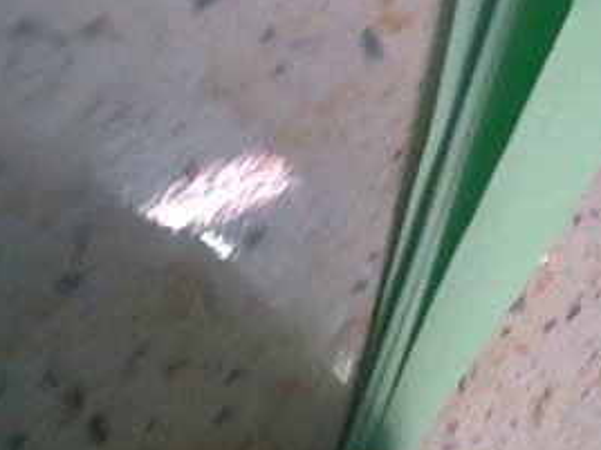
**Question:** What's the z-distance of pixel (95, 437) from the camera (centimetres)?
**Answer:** 7.1 cm, roughly.

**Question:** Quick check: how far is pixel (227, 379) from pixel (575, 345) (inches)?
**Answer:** Straight line: 2.2 in.

